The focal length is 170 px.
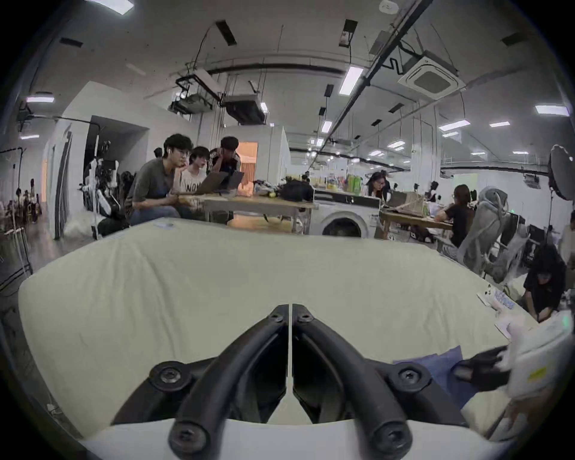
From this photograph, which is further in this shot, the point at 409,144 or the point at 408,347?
the point at 409,144

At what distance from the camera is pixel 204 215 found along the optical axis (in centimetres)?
136.7

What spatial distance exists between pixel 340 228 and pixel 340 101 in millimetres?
7336

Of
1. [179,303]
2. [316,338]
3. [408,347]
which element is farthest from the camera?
[179,303]

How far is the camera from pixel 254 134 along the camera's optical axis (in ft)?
18.08

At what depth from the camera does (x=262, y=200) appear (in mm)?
1142

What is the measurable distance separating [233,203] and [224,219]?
64.6 cm

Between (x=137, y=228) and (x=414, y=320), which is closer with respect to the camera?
(x=414, y=320)

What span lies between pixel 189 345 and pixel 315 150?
327.35 inches

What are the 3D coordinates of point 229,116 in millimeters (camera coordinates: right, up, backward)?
(-2256, 4407, -5375)

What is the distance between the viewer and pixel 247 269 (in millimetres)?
523

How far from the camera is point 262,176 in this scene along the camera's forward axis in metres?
5.98

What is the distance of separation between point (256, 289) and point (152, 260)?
14.96 inches

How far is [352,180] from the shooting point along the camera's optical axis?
4.154 ft

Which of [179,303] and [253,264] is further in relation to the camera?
[253,264]

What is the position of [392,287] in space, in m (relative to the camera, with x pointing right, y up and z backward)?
(0.341, -0.184, -0.469)

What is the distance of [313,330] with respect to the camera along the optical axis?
7.6 cm

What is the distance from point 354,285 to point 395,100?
8026 millimetres

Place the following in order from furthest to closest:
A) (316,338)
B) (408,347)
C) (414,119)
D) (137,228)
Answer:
(414,119) → (137,228) → (408,347) → (316,338)

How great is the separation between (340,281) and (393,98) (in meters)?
7.93

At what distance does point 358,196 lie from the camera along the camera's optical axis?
4.189 ft

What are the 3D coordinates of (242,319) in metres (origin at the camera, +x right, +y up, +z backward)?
(-0.093, -0.182, -0.311)

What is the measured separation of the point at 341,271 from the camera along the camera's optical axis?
568 millimetres
